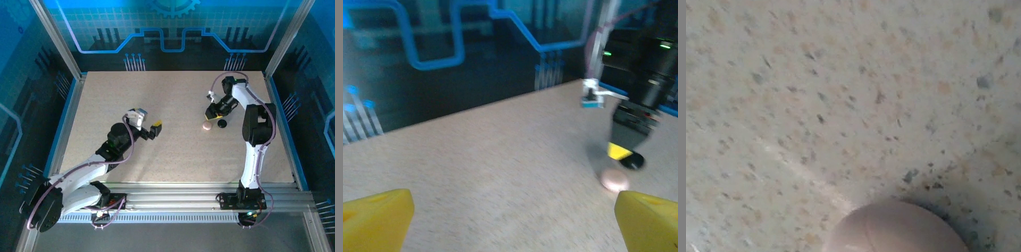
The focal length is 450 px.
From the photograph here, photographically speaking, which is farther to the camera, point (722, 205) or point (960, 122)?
point (722, 205)

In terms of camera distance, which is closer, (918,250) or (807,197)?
(918,250)

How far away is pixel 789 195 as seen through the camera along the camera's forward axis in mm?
160

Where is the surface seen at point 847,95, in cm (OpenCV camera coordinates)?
(-0.1, -0.9, 13.9)

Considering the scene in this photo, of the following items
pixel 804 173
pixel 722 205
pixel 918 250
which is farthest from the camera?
pixel 722 205

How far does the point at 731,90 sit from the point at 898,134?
0.218 feet

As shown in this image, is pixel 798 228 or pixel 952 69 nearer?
pixel 952 69

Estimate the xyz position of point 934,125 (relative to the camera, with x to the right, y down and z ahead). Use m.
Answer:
(0.023, 0.000, 0.127)

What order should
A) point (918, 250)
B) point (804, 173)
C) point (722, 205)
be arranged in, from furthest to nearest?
point (722, 205)
point (804, 173)
point (918, 250)

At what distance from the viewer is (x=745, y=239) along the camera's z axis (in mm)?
177

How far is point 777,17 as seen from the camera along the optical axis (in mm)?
147

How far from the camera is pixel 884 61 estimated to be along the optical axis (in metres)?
0.131

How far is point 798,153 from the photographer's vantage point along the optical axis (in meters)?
0.154

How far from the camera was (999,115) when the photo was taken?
11.6 centimetres

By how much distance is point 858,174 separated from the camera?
0.471 ft

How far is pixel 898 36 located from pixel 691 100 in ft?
0.294

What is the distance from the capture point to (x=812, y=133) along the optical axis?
0.149 metres

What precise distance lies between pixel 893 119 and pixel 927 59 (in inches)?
0.82

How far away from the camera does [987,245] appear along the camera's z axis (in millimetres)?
125

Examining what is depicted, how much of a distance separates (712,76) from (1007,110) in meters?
0.105

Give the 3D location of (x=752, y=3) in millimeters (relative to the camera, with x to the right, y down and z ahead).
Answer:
(-32, -39, 151)

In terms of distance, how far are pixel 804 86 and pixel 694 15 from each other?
0.051m

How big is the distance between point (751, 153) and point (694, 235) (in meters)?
0.055
